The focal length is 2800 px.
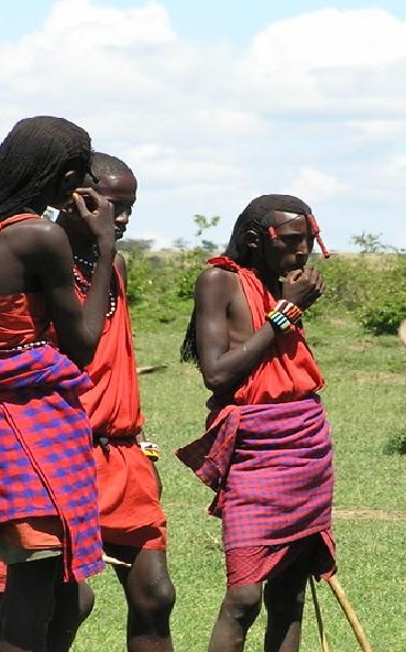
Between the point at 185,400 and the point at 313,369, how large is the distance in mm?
20145

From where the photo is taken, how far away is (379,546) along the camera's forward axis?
16638 millimetres

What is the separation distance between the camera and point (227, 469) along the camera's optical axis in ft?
30.7

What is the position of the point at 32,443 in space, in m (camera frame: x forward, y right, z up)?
(7.17, -0.44, -0.30)

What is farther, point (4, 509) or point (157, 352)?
point (157, 352)

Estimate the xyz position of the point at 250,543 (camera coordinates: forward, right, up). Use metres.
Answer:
(9.11, 0.15, -0.71)

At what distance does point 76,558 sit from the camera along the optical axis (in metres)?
7.19

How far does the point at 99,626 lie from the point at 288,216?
4.15m

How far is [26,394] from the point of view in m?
7.25

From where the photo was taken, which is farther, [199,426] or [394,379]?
[394,379]

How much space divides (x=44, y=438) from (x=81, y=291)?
5.79 feet

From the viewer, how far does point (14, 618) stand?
23.5 ft

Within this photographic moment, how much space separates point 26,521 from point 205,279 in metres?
2.34

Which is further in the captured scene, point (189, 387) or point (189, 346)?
point (189, 387)

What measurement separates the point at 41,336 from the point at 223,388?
6.64 ft

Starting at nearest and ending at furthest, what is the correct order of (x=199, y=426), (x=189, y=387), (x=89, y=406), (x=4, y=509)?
(x=4, y=509)
(x=89, y=406)
(x=199, y=426)
(x=189, y=387)

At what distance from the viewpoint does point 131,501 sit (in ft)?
29.0

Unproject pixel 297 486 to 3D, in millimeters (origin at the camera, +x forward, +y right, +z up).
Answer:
(9288, 314, -531)

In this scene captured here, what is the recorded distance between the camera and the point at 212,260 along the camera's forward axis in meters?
9.55

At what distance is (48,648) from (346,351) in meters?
28.1

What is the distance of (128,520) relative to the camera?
8.81 metres

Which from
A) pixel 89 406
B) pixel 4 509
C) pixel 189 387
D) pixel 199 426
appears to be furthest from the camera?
pixel 189 387

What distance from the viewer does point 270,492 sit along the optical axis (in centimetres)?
921
